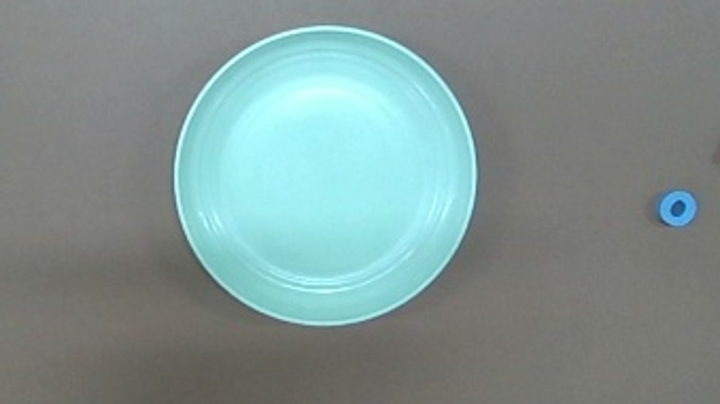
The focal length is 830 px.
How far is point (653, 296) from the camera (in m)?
0.581
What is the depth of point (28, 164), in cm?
55.8
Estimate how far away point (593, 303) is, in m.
0.581
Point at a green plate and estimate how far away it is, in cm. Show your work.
Position in the image: (323, 177)
Endpoints: (173, 176), (476, 176)
Size in pixels = 476 - 173 = 303 px
Physical size ~ 19.8 cm
Depth = focal length * physical size / size in pixels = 830 * 19.8 / 303 = 54.2 cm
